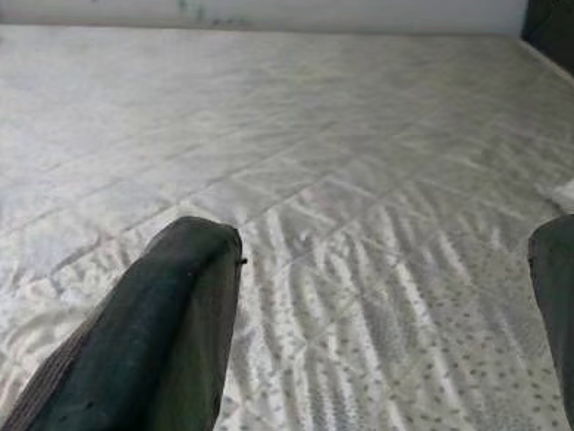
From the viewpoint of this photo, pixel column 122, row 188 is 808 mm away.
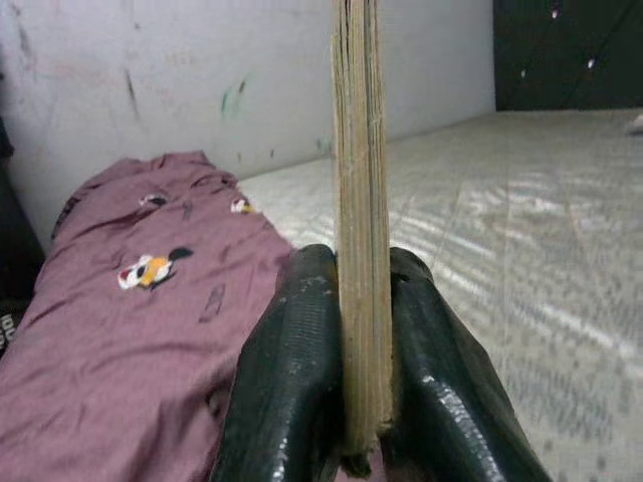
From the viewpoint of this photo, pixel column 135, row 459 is 246 mm away.
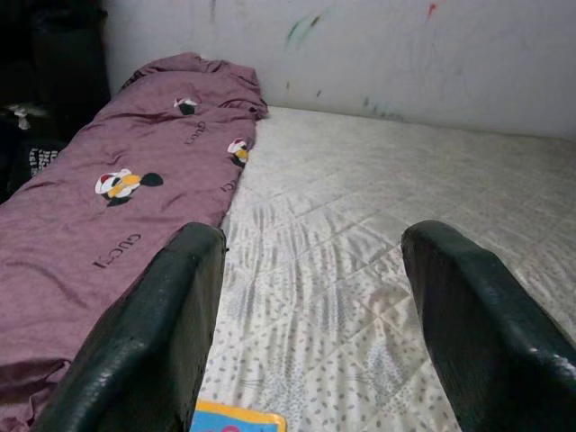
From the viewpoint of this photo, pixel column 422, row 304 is 93 mm away.
